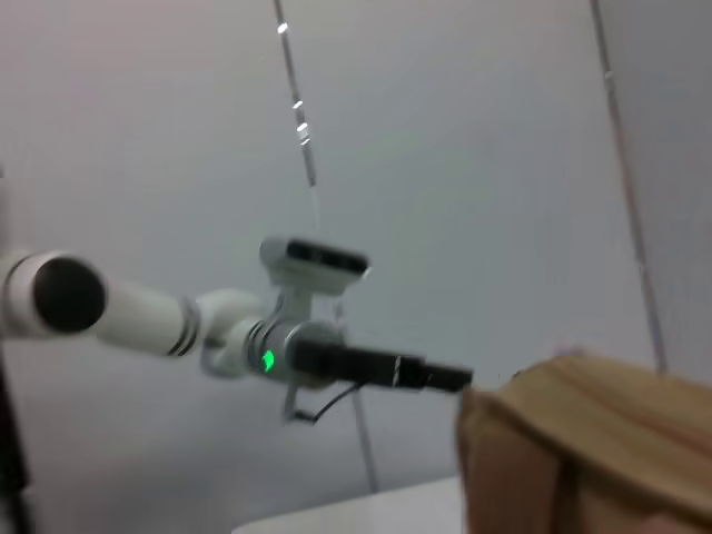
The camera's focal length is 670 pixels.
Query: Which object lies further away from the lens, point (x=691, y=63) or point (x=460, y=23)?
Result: Point (x=460, y=23)
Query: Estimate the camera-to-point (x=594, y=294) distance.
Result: 34.7 inches
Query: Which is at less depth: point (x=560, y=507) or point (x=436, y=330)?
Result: Point (x=560, y=507)
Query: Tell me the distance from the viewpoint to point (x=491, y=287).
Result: 34.4 inches
